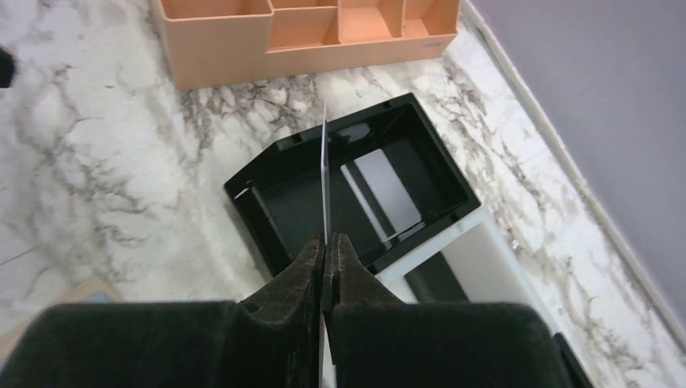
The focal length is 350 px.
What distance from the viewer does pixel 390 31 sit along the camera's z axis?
40.8 centimetres

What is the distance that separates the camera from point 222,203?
31.0 centimetres

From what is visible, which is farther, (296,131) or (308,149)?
(296,131)

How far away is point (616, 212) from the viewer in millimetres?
473

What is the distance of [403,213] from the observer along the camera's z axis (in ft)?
1.189

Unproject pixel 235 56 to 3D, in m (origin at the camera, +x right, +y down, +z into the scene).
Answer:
(-0.098, -0.125, 0.311)

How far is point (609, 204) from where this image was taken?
47.6cm

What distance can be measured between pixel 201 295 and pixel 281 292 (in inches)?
9.01

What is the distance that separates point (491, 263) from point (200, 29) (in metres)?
0.308

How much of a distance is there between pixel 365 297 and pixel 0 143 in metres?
0.336

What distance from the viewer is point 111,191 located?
28.3cm

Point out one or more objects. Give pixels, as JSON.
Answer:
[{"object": "card", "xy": [324, 162]}]

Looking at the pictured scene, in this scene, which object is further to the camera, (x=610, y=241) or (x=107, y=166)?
(x=610, y=241)

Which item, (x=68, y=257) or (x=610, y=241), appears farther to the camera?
(x=610, y=241)

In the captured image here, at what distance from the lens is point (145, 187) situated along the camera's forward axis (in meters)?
0.293

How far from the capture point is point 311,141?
0.271 metres

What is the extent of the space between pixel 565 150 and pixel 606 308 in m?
0.212

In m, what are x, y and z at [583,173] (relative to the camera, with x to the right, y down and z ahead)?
(0.333, -0.032, 0.485)
